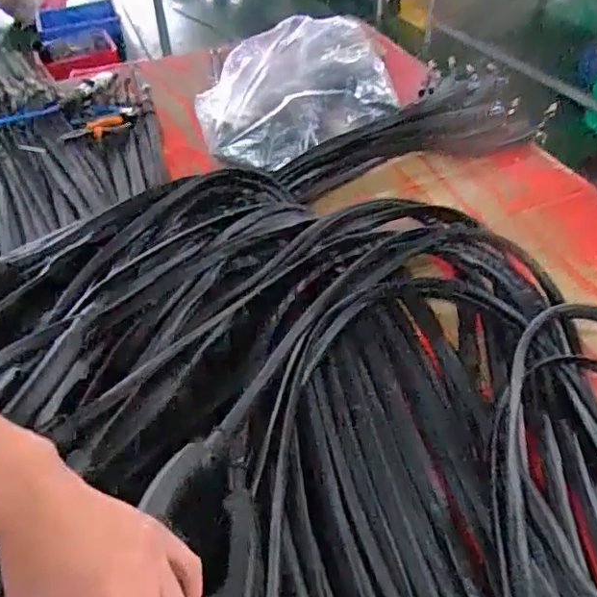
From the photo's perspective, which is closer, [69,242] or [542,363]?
[542,363]

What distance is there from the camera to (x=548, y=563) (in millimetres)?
608

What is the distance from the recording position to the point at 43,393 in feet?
2.098

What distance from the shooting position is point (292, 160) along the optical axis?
1.071m

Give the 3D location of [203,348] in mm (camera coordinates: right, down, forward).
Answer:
(-121, 62, 720)

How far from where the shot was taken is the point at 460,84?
1230 mm

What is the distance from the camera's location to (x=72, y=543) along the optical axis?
1.146 ft

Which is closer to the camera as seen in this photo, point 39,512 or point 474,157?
point 39,512

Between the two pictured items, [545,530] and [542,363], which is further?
[542,363]

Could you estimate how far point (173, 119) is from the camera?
51.76 inches

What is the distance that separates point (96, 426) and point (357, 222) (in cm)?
50.2

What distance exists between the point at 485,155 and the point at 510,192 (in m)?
0.102

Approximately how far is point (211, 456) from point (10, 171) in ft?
2.756

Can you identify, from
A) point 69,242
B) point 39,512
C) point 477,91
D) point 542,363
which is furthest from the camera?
point 477,91

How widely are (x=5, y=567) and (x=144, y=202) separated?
63.6 centimetres

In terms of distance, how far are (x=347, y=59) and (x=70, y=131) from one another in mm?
604

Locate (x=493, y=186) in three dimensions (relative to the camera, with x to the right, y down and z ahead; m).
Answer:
(0.367, -0.211, 1.068)

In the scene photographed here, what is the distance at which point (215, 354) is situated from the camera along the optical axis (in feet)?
2.364

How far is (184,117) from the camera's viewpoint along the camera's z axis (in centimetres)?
133.2

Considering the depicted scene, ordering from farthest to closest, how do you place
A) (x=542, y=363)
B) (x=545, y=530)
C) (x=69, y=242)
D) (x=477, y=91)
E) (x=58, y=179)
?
(x=477, y=91) → (x=58, y=179) → (x=69, y=242) → (x=542, y=363) → (x=545, y=530)

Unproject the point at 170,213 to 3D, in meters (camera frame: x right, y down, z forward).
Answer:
(-0.201, -0.134, 0.875)

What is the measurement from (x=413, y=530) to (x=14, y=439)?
0.428 meters

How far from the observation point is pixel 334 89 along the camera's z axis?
1.159 meters
